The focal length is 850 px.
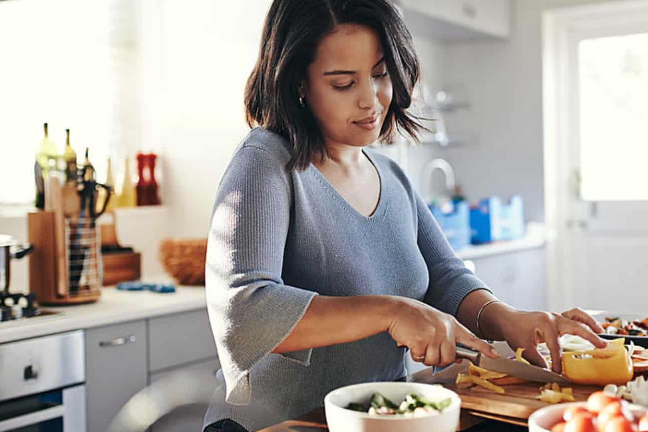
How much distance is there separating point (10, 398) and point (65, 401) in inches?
6.2

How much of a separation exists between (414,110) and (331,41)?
11.0 inches

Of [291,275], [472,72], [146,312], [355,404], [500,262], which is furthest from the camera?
[472,72]

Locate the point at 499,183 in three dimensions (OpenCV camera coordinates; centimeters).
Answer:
(101, -19, 485)

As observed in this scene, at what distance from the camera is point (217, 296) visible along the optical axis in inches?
49.2

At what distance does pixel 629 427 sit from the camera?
830 millimetres

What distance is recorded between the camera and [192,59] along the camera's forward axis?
10.8ft

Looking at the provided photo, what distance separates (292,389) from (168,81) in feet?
7.28

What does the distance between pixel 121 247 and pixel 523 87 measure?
8.70 ft

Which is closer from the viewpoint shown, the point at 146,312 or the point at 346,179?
the point at 346,179

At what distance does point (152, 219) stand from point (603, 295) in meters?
2.64

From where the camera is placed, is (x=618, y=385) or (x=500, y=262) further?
(x=500, y=262)

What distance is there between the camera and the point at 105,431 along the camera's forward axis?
7.71 feet

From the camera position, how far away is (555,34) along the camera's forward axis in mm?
4774

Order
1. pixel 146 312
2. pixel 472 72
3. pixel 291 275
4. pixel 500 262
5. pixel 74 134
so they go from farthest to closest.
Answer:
pixel 472 72, pixel 500 262, pixel 74 134, pixel 146 312, pixel 291 275

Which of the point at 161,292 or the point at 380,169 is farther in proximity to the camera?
the point at 161,292

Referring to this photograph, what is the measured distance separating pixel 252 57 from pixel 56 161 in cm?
83

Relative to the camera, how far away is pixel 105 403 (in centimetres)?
234

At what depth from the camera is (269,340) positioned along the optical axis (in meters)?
1.21

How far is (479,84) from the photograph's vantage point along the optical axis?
4.92 meters

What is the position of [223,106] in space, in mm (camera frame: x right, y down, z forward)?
(-380, -412, 3204)

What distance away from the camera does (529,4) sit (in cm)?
474

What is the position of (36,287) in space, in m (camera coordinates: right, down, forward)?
(-0.84, 0.21, 2.51)
